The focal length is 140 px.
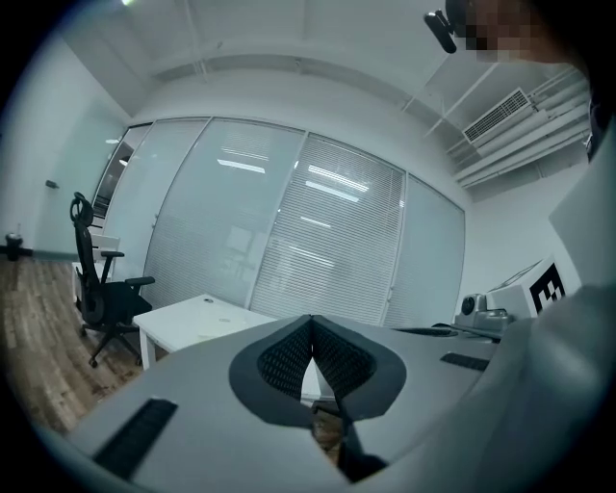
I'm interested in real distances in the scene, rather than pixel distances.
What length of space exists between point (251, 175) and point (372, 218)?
42.40 inches

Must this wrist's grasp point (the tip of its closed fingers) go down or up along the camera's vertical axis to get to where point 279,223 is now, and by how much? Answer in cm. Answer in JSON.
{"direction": "up", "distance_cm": 22.0}

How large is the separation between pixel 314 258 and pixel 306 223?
0.273 metres

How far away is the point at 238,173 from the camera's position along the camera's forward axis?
107.9 centimetres

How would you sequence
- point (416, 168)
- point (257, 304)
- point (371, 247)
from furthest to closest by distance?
point (416, 168), point (371, 247), point (257, 304)

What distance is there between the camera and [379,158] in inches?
48.86

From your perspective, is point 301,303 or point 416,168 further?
point 416,168

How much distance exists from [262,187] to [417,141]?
6.642 feet

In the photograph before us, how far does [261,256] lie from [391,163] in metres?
1.509

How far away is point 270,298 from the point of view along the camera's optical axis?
1015mm

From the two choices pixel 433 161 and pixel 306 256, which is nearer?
pixel 306 256

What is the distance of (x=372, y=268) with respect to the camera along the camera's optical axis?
1.124 m

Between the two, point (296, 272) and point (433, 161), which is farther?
point (433, 161)

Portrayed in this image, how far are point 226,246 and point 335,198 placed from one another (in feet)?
3.088

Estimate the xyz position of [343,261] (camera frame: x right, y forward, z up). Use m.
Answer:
(0.259, 1.105, -0.123)

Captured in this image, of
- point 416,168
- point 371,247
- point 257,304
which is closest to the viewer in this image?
point 257,304

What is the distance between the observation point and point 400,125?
138.9cm

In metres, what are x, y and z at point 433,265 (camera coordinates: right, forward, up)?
(1.231, 1.180, -0.196)

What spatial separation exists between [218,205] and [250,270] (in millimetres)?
584

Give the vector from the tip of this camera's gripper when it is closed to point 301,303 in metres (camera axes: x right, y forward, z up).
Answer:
(-0.067, 0.923, -0.380)

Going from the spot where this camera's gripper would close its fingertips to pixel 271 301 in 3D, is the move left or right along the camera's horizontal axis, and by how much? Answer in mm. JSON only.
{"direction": "left", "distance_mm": 287}

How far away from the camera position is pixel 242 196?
1065 mm

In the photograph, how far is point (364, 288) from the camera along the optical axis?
1097 millimetres

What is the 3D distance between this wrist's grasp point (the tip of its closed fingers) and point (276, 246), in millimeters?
986

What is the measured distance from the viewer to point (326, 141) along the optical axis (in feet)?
4.002

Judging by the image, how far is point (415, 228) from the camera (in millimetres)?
1201

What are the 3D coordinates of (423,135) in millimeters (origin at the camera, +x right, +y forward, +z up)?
(1595, 1431, 1558)
